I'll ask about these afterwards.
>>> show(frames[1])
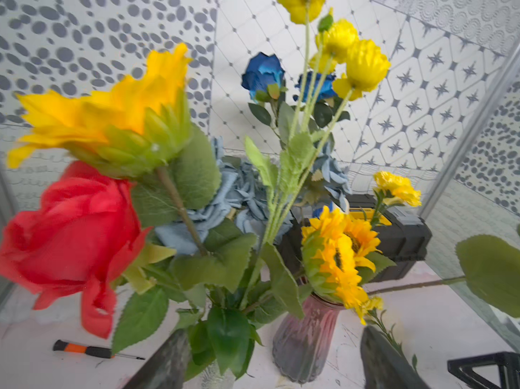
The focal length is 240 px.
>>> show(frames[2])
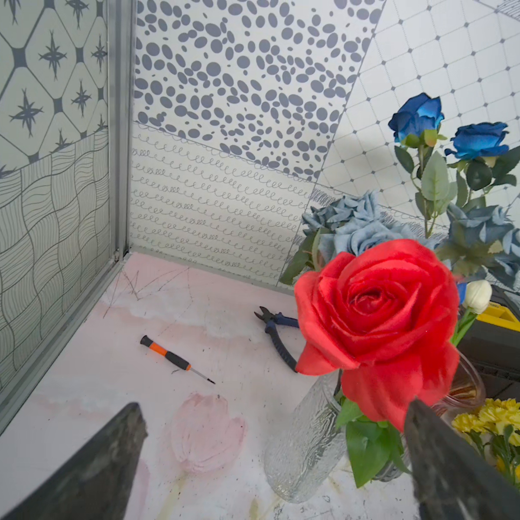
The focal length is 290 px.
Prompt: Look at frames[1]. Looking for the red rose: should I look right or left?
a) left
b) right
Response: a

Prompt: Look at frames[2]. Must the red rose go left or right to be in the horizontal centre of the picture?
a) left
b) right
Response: a

